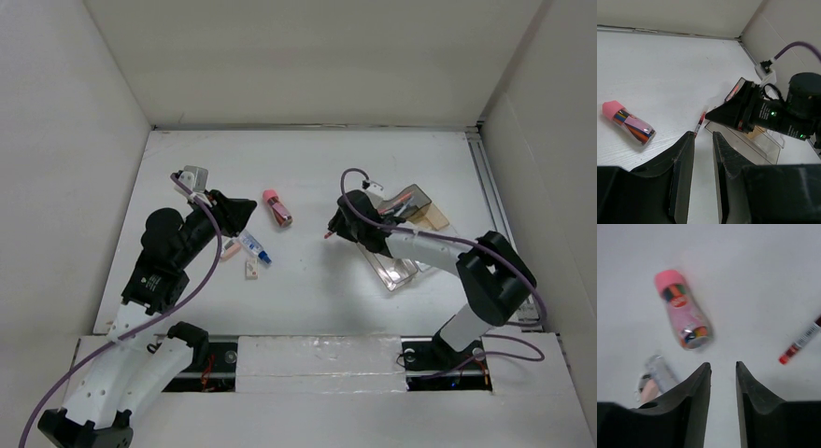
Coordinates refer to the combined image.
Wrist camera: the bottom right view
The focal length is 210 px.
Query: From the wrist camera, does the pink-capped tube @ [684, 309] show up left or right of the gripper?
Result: left
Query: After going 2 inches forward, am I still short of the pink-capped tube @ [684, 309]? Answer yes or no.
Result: yes
